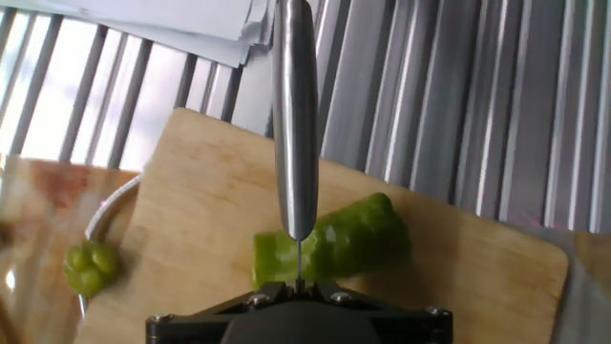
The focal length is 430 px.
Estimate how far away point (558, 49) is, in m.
0.388
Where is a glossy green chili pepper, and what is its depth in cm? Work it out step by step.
Pixel: (92, 261)
Edge pixels: (81, 246), (102, 288)
Size in the image = √((102 − 81)² + (288 − 246)²) = 47 px
Physical size ≈ 3.3 cm
Depth = focal length × physical size / size in the image = 430 × 3.3 / 47 = 30.2 cm
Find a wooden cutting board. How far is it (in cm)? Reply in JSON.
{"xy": [484, 271], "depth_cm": 33.9}
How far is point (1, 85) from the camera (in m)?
0.357
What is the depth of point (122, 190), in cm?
34.0
